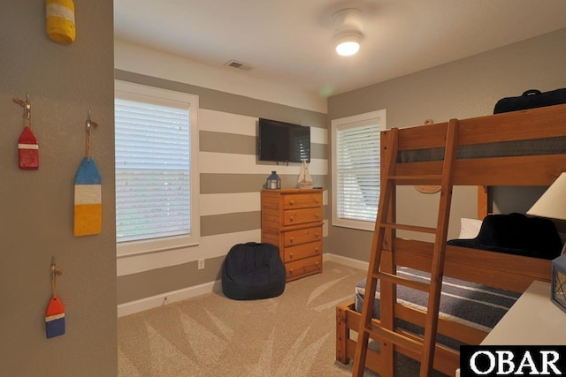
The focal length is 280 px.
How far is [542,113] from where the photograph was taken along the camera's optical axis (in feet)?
3.76

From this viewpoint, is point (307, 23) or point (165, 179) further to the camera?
point (165, 179)

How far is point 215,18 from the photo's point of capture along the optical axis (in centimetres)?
228

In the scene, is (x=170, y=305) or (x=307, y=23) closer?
(x=307, y=23)

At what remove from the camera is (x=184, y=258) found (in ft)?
9.98

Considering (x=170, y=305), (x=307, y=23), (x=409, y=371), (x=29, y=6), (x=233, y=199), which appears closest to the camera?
(x=29, y=6)

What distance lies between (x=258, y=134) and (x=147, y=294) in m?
2.19

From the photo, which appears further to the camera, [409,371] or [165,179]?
[165,179]

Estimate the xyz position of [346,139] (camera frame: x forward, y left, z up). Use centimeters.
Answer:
(426, -96, 75)

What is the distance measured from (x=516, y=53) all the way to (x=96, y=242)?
12.3ft

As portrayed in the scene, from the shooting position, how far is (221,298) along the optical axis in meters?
3.02

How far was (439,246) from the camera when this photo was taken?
1.33 metres

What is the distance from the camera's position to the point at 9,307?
3.56 ft

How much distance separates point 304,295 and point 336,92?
9.49 feet

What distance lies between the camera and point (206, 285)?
3188 millimetres

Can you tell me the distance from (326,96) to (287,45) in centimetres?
179

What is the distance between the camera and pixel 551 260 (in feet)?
3.71

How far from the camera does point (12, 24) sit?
42.3 inches

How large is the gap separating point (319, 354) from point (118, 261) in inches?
77.7

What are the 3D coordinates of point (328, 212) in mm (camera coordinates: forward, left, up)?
(4492, -727, -381)

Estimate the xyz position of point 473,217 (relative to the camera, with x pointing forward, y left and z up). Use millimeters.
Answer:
(3033, -2055, -315)

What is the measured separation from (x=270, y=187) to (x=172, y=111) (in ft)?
4.72

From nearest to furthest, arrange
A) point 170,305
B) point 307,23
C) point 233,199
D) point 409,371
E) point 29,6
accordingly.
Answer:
point 29,6 < point 409,371 < point 307,23 < point 170,305 < point 233,199
